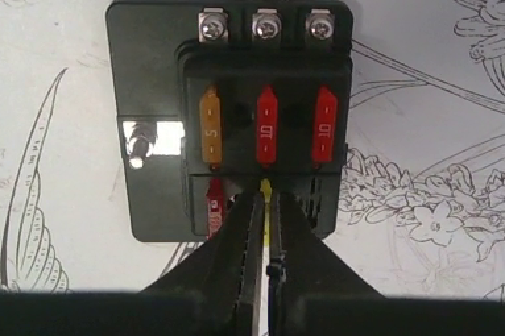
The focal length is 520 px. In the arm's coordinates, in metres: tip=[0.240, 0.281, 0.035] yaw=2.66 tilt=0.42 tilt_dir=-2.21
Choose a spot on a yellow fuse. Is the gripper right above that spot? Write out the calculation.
Yellow fuse: at (210, 103)
Going straight down, the gripper lands at: (251, 184)
Error right in the picture ≈ -0.010 m
Error up in the picture ≈ 0.028 m
Picture right, in the arm's axes = (cos(yaw), sin(yaw)) = (cos(2.66), sin(2.66)) = (-0.886, 0.463)
Picture up, in the arm's axes = (-sin(yaw), cos(yaw)) = (-0.463, -0.886)
Move = error right * picture right + error up * picture up = -0.010 * (-0.886, 0.463) + 0.028 * (-0.463, -0.886) = (-0.004, -0.029) m
New position = tip + move = (0.240, 0.281) + (-0.004, -0.029) = (0.236, 0.252) m
Length of the move = sqrt((-0.004)^2 + (-0.029)^2) = 0.029 m
Lined up (within 0.02 m)? 0.029 >= 0.02, so no
